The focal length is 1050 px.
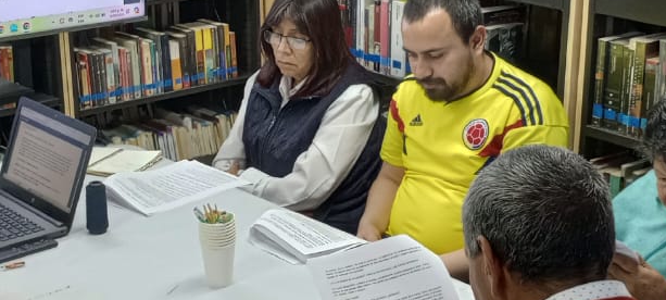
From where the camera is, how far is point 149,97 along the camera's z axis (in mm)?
4444

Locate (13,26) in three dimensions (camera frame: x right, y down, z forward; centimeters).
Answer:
(-99, -38, 324)

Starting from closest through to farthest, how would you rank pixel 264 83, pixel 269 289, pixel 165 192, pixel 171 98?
pixel 269 289 → pixel 165 192 → pixel 264 83 → pixel 171 98

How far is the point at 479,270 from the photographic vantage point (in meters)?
1.39

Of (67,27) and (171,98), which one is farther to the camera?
(171,98)

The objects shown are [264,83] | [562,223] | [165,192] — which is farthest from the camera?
[264,83]

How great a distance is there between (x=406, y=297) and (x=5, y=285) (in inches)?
36.3

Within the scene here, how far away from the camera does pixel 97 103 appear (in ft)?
14.0

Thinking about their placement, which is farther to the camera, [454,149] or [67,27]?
[67,27]

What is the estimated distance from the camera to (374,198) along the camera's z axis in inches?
117

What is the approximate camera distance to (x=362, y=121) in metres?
2.98

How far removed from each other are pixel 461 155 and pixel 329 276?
1.12 metres

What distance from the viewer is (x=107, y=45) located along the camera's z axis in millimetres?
4305

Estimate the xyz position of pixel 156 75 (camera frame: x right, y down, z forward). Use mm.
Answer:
(-747, -316, 4448)

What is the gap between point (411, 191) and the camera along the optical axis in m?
2.86

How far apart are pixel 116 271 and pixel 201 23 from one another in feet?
8.39

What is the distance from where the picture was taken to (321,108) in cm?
301

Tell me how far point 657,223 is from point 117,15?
198 cm

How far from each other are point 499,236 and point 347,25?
2281 mm

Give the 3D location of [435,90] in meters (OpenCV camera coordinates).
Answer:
(0.26, -0.15, 2.74)

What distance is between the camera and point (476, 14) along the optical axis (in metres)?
2.65

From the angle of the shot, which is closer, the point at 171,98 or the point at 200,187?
the point at 200,187

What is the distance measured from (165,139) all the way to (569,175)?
11.0ft
